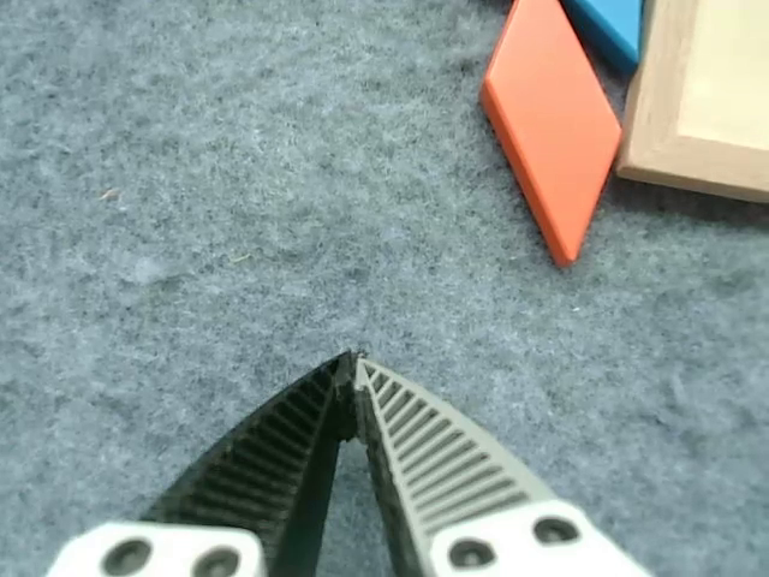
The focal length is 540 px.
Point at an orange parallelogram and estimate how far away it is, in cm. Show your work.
Position in the image: (553, 114)
Endpoints: (503, 150), (607, 102)
Size in pixels = sqrt((607 - 503)**2 + (150 - 102)**2) = 115 px
Actual size ~ 2.6 cm
Depth = focal length * actual size / size in pixels = 540 * 2.6 / 115 = 12.2 cm
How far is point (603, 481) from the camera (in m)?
0.126
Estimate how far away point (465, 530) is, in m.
0.073
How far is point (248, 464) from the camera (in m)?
0.092
